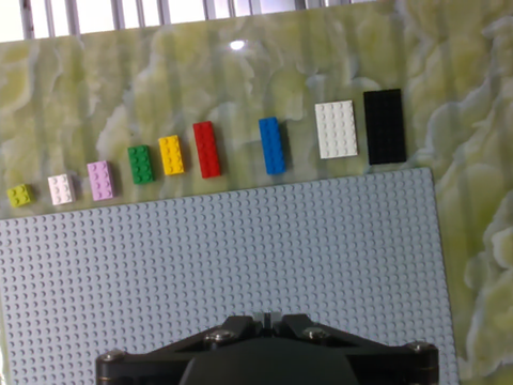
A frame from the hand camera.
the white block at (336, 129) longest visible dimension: 2 in
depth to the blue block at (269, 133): 16 in
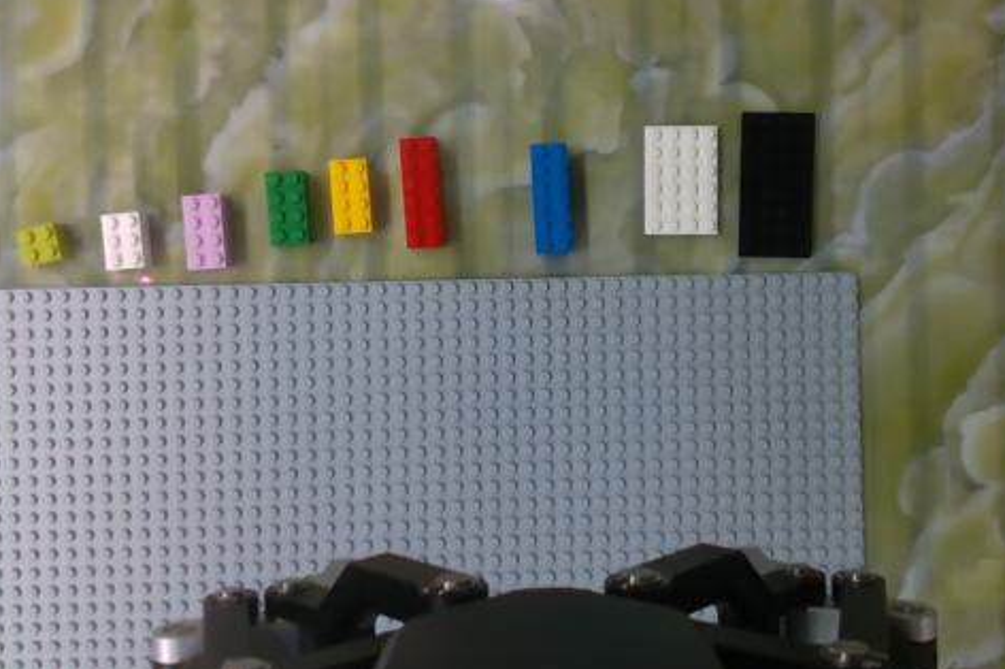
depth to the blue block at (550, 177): 16 in
